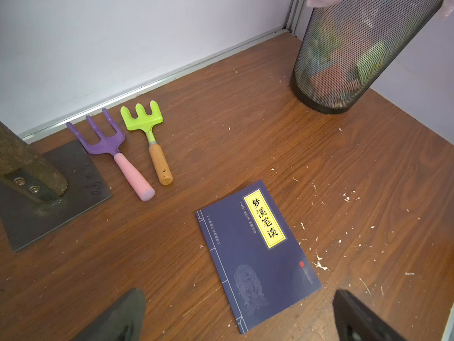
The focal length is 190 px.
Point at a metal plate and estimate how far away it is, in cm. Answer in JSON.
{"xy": [49, 191], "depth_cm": 29.4}
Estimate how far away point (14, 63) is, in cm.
32.1
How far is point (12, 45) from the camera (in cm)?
30.6
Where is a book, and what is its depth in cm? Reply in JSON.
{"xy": [258, 257], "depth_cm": 30.9}
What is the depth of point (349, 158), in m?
0.434
